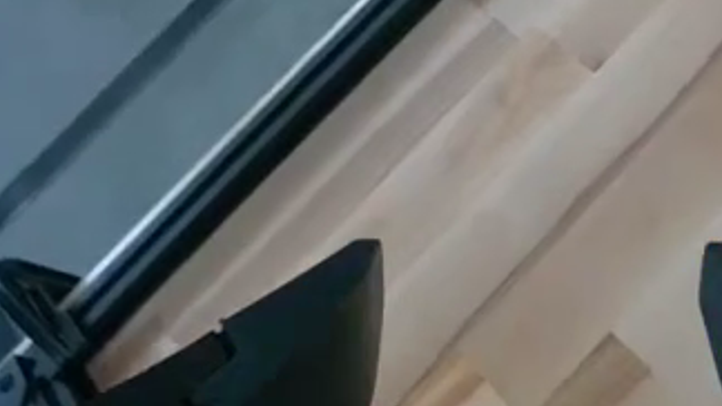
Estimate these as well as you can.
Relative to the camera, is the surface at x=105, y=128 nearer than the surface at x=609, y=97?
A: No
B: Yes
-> A
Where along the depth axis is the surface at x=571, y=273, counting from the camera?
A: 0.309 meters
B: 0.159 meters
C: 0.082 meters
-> A
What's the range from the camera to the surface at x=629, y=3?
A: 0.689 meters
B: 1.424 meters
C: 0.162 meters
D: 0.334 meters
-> D
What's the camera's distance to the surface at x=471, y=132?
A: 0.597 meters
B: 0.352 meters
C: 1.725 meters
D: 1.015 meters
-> B
